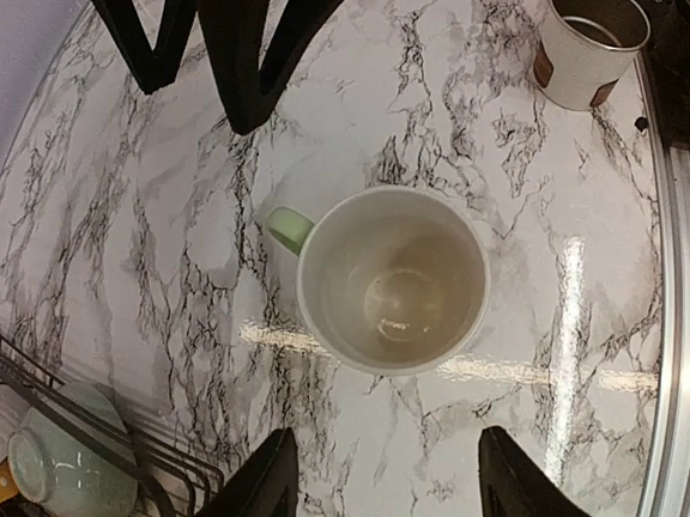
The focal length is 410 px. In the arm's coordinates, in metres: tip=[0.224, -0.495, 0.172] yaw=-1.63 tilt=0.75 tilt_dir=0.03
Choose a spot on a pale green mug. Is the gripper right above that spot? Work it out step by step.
Pale green mug: at (393, 277)
Going straight down, the gripper lands at: (410, 401)
Offset right in the picture ≈ -0.009 m
Offset up in the picture ≈ 0.082 m
Picture right, in the arm's axes = (cos(yaw), sin(yaw)) = (cos(-1.63), sin(-1.63)) = (-0.059, -0.998)
Picture up, in the arm's axes = (-sin(yaw), cos(yaw)) = (0.998, -0.059)
Move = offset right · picture right + offset up · picture up = -0.009 · (-0.059, -0.998) + 0.082 · (0.998, -0.059) = (0.082, 0.004) m
Goal = tip + move = (0.224, -0.495) + (0.082, 0.004) = (0.306, -0.491) m
Distance to move = √(0.082² + 0.004²) = 0.082 m
Lined up (within 0.02 m)? 0.082 ≥ 0.02, so no
